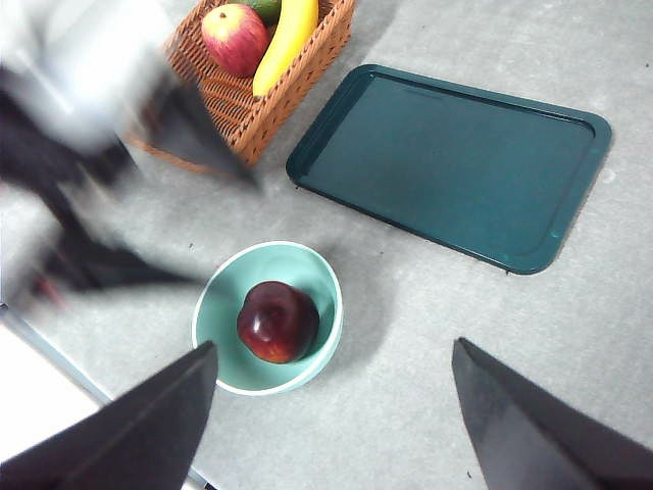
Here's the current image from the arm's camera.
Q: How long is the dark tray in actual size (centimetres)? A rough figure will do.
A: 27 cm.
